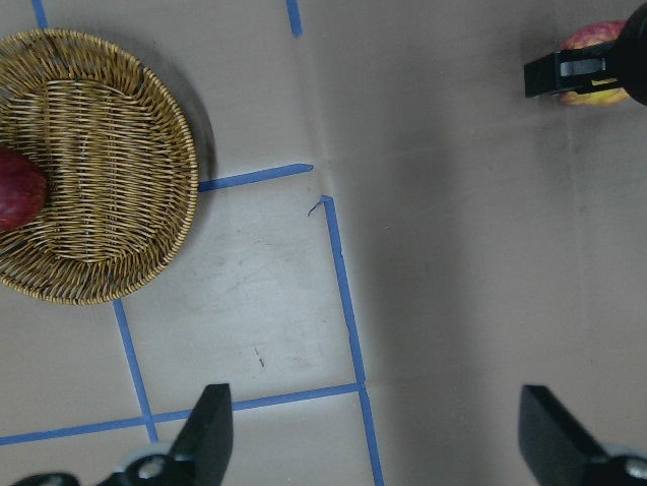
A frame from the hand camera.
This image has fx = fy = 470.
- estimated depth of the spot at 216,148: 18.0 inches
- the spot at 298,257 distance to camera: 18.6 inches
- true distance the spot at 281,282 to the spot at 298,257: 1.2 inches
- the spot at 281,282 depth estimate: 18.8 inches
